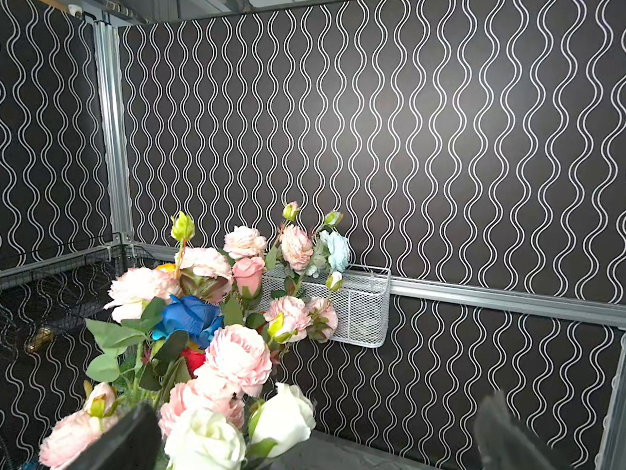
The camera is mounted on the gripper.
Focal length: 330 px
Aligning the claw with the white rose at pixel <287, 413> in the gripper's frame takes 2.3 centimetres to the left and 16.0 centimetres down.
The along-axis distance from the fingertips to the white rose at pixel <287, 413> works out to 11.9 centimetres.
